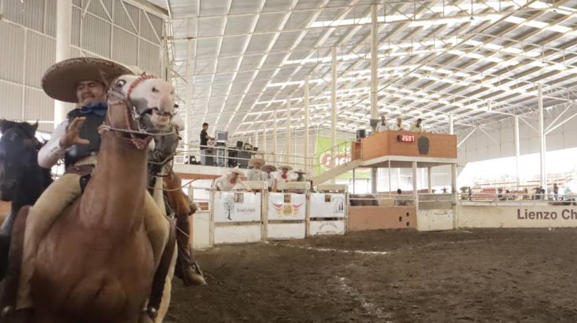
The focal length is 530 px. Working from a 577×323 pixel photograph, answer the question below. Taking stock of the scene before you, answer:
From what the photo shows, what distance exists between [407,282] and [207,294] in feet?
9.80

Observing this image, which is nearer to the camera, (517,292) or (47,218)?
(47,218)

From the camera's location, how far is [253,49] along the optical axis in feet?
82.1

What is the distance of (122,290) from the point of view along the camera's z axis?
275cm

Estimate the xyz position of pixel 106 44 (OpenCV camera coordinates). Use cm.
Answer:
(-661, -431, 1979)

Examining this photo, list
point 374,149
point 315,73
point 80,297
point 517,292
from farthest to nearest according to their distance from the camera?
1. point 315,73
2. point 374,149
3. point 517,292
4. point 80,297

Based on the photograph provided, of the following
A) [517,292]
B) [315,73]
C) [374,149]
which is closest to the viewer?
[517,292]

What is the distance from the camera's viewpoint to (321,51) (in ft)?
91.8

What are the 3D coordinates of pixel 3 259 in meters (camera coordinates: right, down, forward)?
(-1.56, 0.54, 3.01)

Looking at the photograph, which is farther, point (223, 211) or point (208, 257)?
point (223, 211)

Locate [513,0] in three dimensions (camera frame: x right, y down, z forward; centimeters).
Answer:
(965, -692, 2192)

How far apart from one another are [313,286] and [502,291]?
8.53 feet

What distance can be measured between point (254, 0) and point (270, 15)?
220cm

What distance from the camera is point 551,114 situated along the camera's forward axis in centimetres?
4261

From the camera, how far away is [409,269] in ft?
29.7

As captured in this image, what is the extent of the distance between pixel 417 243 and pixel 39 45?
1423 cm

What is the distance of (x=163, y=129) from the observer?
2.75 meters

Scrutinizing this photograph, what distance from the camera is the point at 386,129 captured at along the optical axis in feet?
68.0

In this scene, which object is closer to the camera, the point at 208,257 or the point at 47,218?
the point at 47,218

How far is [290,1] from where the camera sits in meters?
19.6

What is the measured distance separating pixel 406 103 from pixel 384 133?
23.3 m

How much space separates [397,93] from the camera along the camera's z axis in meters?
38.1

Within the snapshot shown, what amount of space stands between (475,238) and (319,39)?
13.7m
